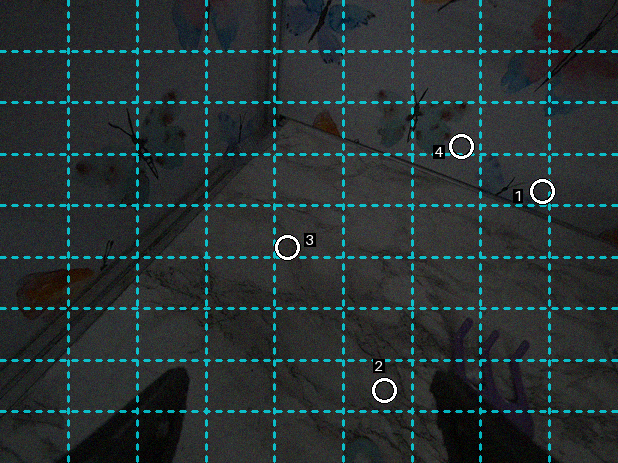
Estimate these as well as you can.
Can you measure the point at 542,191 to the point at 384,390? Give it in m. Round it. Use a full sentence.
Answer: As the crow flies, the point at 542,191 to the point at 384,390 is 0.44 m.
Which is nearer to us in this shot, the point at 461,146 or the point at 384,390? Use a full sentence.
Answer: In the comparison between the point at 461,146 and the point at 384,390, the closer to the camera is the point at 384,390.
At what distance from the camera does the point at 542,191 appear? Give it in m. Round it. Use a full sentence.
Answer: The camera is separated from the point at 542,191 by 0.44 m.
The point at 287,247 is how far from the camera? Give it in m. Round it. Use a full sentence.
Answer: From where the picture was taken, the point at 287,247 is about 0.31 m away.
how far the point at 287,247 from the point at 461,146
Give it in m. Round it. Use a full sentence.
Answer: As the crow flies, the point at 287,247 to the point at 461,146 is 0.35 m.
